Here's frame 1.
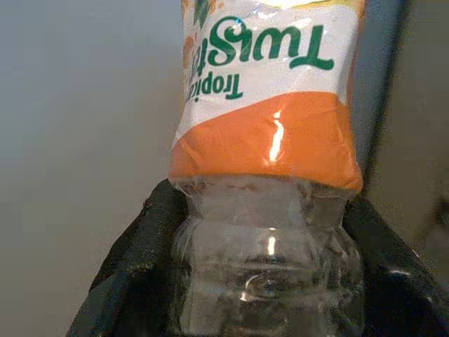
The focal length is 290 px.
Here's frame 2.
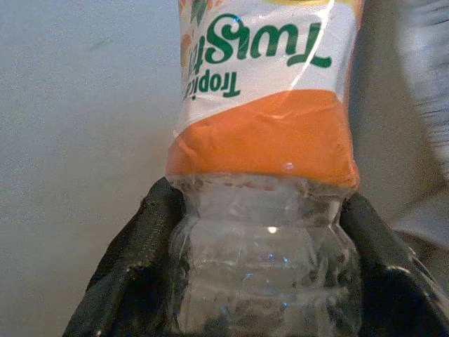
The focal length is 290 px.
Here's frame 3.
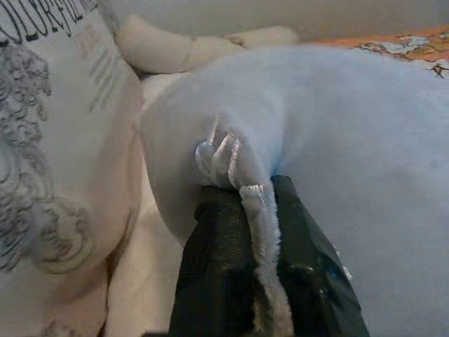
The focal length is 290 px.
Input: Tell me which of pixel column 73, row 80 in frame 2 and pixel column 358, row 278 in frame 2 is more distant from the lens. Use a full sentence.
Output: Of pixel column 73, row 80 in frame 2 and pixel column 358, row 278 in frame 2, the camera is farther from pixel column 73, row 80 in frame 2.
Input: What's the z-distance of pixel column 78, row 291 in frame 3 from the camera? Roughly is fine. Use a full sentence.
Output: Looking through the camera, pixel column 78, row 291 in frame 3 is about 276 mm away.
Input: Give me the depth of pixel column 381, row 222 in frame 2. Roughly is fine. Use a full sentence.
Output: The camera sees pixel column 381, row 222 in frame 2 at a depth of 67 mm.
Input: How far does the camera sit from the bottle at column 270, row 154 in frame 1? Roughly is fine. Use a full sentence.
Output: The bottle at column 270, row 154 in frame 1 has a depth from the camera of 59 mm.
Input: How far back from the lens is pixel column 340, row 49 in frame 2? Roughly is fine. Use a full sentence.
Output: The camera is separated from pixel column 340, row 49 in frame 2 by 63 mm.
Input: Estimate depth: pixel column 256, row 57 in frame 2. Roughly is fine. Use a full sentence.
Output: The estimated depth of pixel column 256, row 57 in frame 2 from the camera is 63 mm.
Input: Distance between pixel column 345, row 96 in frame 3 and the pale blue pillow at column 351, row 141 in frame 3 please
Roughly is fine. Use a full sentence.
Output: The segment joining pixel column 345, row 96 in frame 3 and the pale blue pillow at column 351, row 141 in frame 3 has a length of 28 mm.
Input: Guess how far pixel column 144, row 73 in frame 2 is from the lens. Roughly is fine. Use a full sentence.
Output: Relative to the camera, pixel column 144, row 73 in frame 2 sits at a depth of 358 mm.
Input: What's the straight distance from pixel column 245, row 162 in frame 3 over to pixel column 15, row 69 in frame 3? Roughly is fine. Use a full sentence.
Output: distance from pixel column 245, row 162 in frame 3 to pixel column 15, row 69 in frame 3 is roughly 334 mm
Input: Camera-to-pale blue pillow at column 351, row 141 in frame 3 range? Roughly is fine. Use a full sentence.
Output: The pale blue pillow at column 351, row 141 in frame 3 lies at roughly 113 mm from the camera.
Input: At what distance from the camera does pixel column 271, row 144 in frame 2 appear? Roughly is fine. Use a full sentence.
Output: Measured from the camera, pixel column 271, row 144 in frame 2 is 59 mm away.
